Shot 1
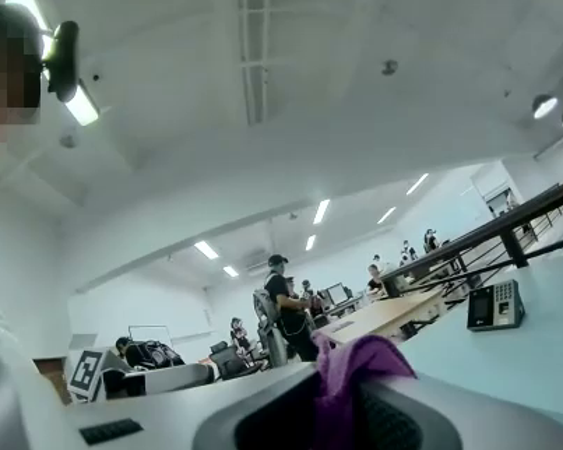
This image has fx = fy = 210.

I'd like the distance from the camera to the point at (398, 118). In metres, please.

around 2.75 metres

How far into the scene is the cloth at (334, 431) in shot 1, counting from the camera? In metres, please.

around 0.07 metres

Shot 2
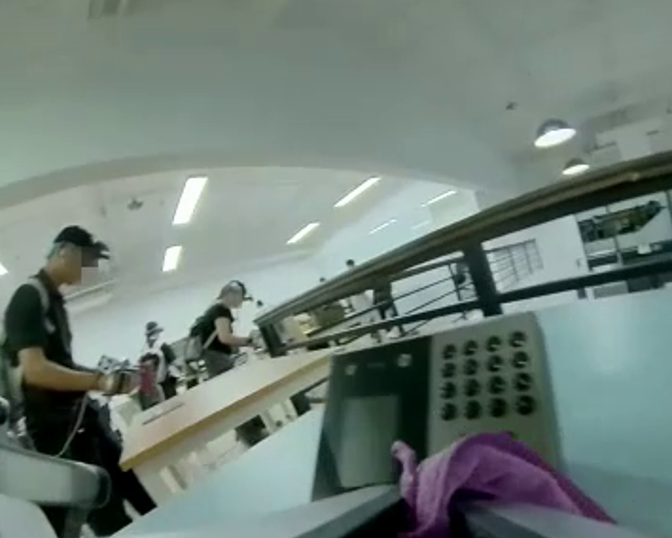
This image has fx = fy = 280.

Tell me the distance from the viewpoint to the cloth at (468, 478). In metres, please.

around 0.07 metres

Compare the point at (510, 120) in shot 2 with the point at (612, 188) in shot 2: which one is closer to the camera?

the point at (612, 188) in shot 2

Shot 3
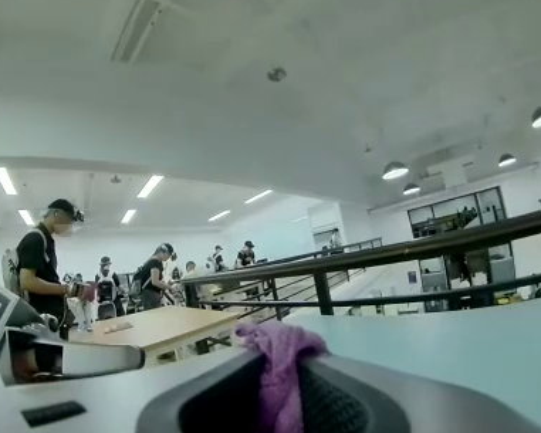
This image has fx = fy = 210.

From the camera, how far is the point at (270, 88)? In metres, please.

around 2.86 metres

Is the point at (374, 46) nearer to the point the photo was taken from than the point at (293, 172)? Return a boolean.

true

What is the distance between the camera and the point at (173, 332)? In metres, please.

around 1.01 metres

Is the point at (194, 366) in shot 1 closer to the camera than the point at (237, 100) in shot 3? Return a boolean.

true

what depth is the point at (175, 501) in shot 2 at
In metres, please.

around 0.29 metres

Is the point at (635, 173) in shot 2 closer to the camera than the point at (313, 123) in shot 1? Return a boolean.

true

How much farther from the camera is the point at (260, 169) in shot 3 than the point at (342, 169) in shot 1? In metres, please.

0.53 metres

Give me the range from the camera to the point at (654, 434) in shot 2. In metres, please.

around 0.09 metres

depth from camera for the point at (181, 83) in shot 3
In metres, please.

around 2.32 metres

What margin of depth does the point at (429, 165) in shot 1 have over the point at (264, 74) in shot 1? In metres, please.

around 0.46 metres

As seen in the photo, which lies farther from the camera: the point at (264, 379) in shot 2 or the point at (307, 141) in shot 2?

the point at (307, 141) in shot 2

